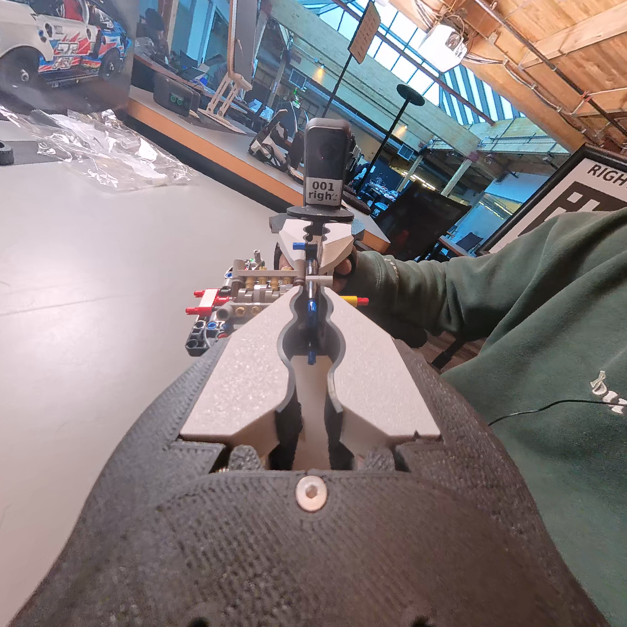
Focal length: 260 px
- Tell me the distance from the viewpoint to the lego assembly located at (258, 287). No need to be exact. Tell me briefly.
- About 163 millimetres.
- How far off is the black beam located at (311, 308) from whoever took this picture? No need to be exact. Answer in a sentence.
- It's about 139 millimetres away.
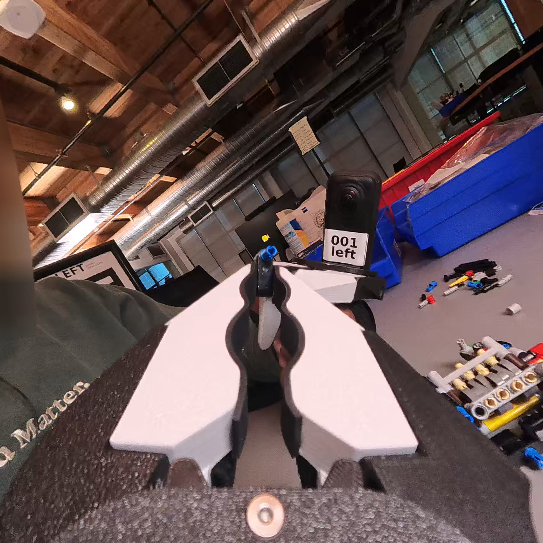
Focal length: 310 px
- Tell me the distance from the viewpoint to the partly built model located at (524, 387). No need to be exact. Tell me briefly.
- About 156 millimetres.
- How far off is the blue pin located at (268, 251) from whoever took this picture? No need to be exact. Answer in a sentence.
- It's about 145 millimetres away.
